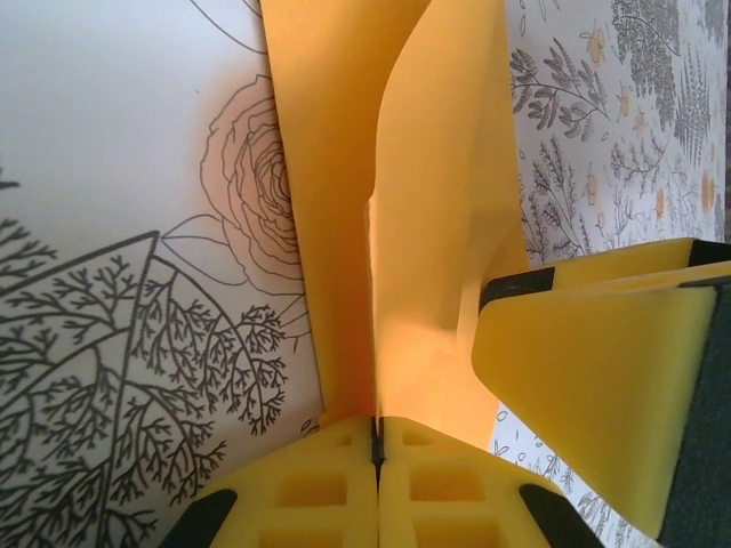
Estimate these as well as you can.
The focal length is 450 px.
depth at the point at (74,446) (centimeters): 6.0
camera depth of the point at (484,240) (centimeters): 13.4
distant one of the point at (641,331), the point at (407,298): point at (407,298)
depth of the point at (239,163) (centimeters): 7.7
